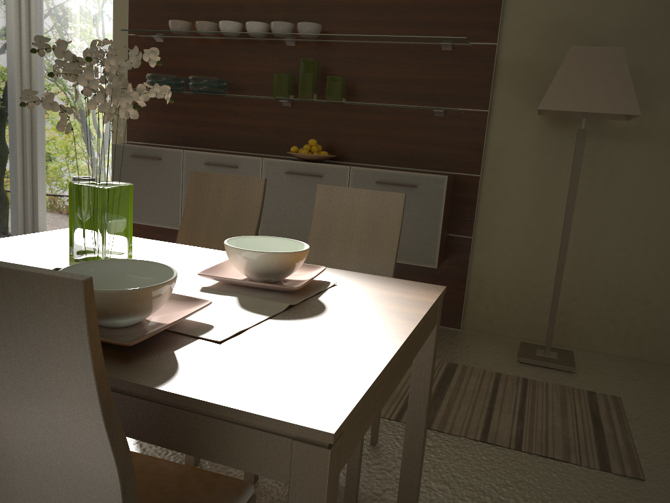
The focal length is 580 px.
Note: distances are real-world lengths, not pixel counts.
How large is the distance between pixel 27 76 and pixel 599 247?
15.5ft

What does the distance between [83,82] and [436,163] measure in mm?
2782

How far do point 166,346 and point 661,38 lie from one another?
3.42m

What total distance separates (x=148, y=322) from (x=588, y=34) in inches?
129

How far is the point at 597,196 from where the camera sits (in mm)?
3554

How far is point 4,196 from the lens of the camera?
5.01 metres

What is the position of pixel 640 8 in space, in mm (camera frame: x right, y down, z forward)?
(1752, -1391, 3330)

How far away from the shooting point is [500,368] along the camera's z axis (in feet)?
10.8

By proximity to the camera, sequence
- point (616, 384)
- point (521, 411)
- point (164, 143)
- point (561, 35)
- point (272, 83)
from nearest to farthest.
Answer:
point (521, 411), point (616, 384), point (561, 35), point (272, 83), point (164, 143)

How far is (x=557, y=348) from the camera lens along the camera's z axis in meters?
3.73

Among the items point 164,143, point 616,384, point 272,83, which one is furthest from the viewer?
point 164,143

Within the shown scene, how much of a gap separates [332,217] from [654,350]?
2.49 metres

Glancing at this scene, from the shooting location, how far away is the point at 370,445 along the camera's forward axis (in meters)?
2.34

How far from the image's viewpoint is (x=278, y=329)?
124cm

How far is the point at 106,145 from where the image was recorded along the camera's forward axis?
16.0 ft

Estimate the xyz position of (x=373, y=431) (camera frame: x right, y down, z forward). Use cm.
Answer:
(15, 72, 233)

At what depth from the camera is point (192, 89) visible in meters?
4.03

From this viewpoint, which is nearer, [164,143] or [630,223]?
[630,223]

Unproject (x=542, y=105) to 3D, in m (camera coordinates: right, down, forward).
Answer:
(1.10, -0.77, 3.07)

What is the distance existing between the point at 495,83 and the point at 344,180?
44.4 inches

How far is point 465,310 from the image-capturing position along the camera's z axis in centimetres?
394

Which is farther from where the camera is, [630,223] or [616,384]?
[630,223]

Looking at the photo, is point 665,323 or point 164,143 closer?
point 665,323
